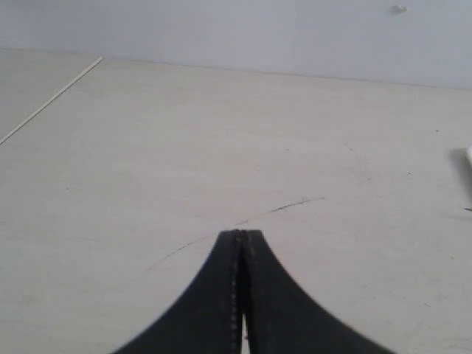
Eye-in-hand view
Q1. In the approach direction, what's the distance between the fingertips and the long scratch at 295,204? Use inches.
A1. That'd be 9.6 in.

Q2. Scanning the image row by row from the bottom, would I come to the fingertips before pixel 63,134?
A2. Yes.

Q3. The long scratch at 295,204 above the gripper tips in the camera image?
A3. Yes.

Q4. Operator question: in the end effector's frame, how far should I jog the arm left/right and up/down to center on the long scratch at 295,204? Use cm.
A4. It's 6.3 cm right and 10.7 cm down in the gripper's frame.

